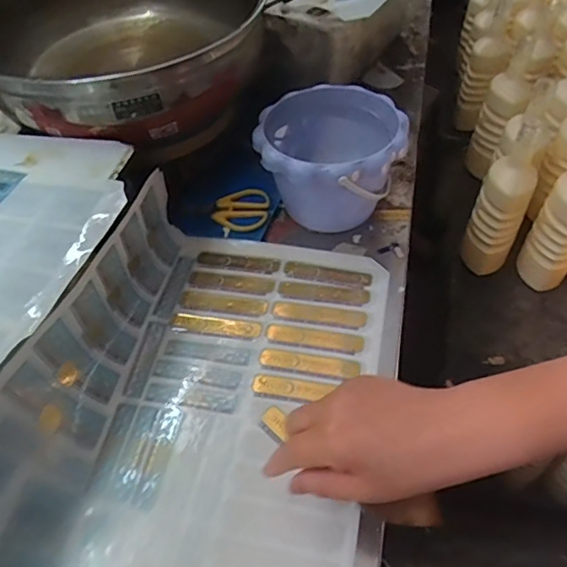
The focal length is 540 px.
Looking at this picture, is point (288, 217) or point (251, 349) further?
point (288, 217)

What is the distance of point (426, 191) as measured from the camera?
4.556ft

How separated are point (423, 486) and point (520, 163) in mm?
577

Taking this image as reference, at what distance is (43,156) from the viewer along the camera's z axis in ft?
1.715

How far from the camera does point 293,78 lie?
76.5cm

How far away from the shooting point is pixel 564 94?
90.5 cm

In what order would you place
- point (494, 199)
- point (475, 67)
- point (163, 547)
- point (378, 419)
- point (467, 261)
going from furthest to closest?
point (475, 67) > point (467, 261) > point (494, 199) > point (163, 547) > point (378, 419)

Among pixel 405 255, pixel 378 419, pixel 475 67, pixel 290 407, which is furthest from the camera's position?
pixel 475 67

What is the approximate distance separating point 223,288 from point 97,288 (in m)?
0.135

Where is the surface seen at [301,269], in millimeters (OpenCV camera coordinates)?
(19, -15, 578)

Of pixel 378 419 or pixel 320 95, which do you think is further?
pixel 320 95

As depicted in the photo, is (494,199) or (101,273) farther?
(494,199)

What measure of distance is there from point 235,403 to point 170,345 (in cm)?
9.6

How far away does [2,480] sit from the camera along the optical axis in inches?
15.78

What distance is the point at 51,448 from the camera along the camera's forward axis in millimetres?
426

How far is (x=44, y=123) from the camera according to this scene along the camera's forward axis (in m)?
0.527

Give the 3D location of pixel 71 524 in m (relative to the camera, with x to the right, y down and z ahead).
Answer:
(-0.165, 0.187, 0.418)

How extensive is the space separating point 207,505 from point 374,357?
19.6 cm

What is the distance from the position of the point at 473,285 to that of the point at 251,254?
44.0 centimetres

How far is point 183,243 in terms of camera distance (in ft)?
2.007

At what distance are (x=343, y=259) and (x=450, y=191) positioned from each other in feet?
2.397

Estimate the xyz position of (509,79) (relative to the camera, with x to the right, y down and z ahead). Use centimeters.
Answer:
(38.2, -34.5, 91.1)

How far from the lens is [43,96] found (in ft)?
1.667
